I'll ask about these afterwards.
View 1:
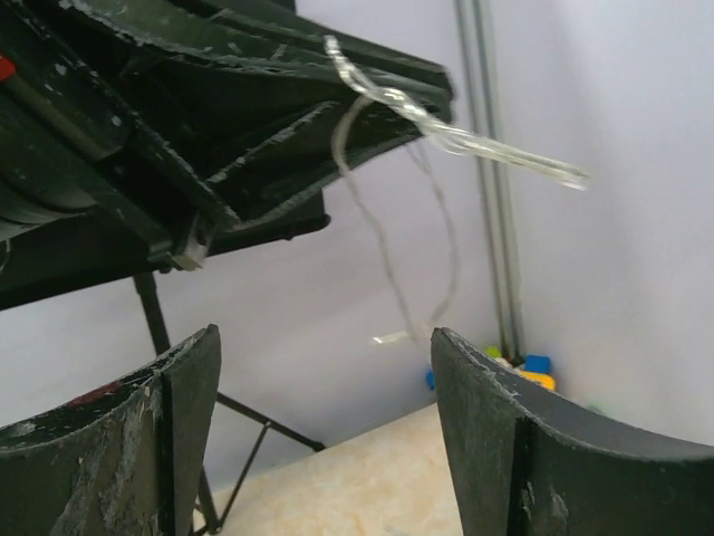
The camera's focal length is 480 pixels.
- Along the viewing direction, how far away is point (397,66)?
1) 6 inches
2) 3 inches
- 1
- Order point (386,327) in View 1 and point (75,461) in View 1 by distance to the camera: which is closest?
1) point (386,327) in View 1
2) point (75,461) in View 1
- 2
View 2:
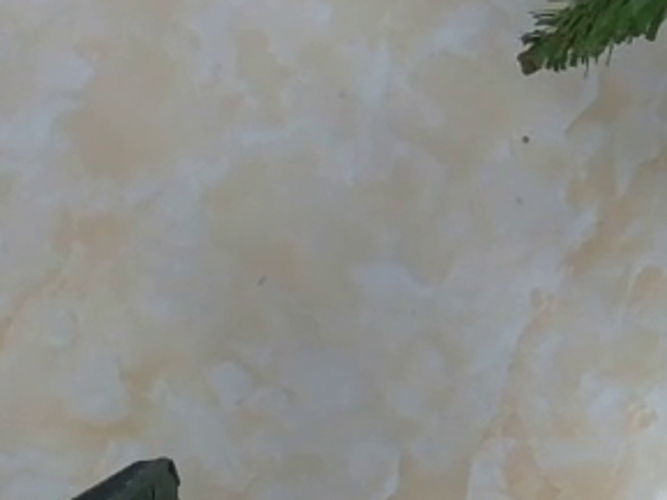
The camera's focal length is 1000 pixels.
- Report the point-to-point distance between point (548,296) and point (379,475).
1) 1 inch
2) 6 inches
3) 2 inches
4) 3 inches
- 4
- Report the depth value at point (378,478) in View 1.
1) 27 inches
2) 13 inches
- 1
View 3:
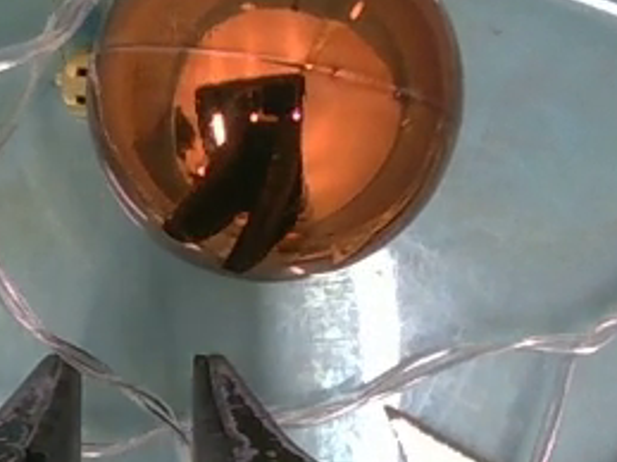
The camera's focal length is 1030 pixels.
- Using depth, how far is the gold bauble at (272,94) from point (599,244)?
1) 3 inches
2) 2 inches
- 1
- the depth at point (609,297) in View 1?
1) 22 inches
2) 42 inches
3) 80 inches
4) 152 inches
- 1
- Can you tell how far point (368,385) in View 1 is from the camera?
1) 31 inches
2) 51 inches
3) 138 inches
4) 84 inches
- 1
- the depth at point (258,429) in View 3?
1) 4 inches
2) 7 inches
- 1
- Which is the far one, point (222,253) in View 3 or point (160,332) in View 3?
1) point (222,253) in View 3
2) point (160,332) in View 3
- 2
